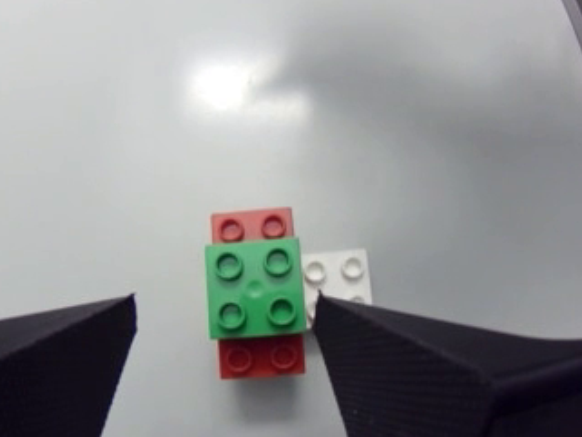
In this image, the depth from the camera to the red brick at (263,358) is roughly 0.139 m.
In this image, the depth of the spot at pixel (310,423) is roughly 0.175 m.
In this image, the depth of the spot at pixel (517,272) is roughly 0.196 m.
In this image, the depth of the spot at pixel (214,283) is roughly 0.130 m.
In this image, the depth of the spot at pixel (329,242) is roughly 0.196 m.
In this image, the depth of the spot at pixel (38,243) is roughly 0.188 m.
